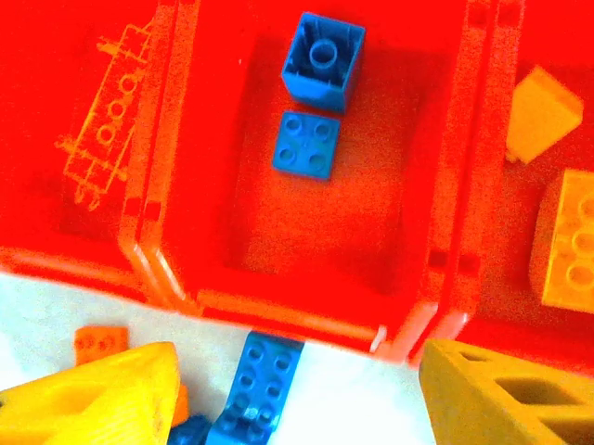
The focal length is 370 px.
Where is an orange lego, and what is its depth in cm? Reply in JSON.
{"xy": [561, 261], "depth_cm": 17.3}
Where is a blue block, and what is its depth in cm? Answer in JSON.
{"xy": [322, 65], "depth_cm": 17.2}
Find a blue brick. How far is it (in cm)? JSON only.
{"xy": [195, 430], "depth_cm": 21.0}
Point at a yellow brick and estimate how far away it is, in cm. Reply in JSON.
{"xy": [548, 110], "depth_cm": 17.0}
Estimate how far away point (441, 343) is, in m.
0.09
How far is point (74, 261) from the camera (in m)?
0.20
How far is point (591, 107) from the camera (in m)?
0.19
